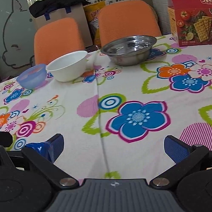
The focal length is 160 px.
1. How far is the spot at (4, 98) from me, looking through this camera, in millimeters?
447 mm
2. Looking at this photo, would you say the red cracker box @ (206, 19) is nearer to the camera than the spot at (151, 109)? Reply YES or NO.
NO
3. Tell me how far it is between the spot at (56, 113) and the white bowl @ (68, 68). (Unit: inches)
4.5 in
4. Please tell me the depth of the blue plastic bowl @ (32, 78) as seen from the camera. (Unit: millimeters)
394 mm
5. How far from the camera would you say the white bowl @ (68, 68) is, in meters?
0.354 m
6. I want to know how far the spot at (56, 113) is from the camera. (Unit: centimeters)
29.8 cm
